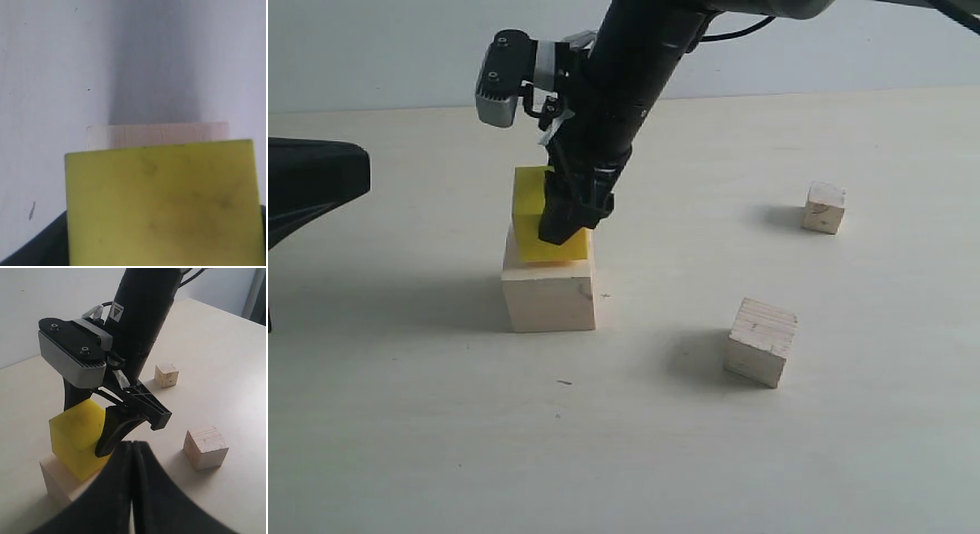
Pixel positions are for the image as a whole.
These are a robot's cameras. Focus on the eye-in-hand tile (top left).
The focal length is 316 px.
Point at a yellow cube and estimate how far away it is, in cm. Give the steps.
Position in the image: (164, 225)
Opposite edges: (68, 234), (262, 223)
Size in the image = √((262 - 68)² + (234 - 223)²) = 194 px
Actual size ≈ 6.1 cm
Depth = focal length · actual size / size in the image = 316 · 6.1 / 194 = 9.9 cm
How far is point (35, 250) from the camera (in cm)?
9.1
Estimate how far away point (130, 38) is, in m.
0.26
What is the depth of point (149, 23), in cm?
26.2
